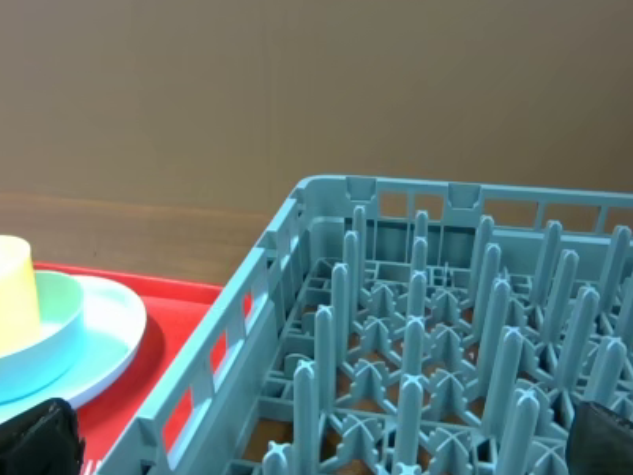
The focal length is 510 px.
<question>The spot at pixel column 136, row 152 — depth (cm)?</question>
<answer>roughly 66.9 cm</answer>
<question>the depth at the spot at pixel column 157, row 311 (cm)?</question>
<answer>roughly 45.5 cm</answer>
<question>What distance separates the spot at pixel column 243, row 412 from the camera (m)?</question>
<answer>roughly 0.314 m</answer>
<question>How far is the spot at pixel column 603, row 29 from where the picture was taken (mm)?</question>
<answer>roughly 499 mm</answer>
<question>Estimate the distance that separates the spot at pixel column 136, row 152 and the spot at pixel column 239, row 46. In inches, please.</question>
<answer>roughly 7.9 in</answer>
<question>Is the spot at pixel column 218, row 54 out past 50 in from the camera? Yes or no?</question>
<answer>no</answer>
